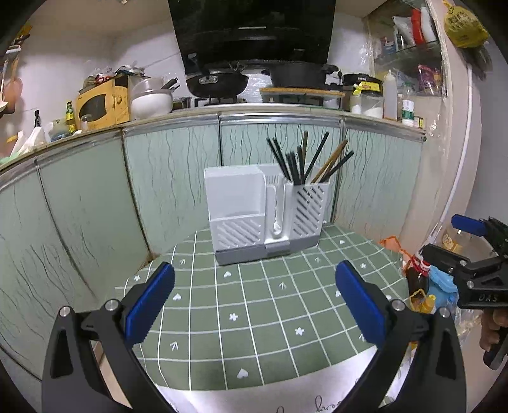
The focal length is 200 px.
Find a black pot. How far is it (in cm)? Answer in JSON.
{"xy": [305, 75], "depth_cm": 71.6}
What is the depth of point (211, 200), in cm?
35.1
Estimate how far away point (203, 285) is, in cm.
34.3
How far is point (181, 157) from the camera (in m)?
0.708
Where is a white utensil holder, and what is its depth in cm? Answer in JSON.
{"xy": [260, 215], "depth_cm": 36.0}
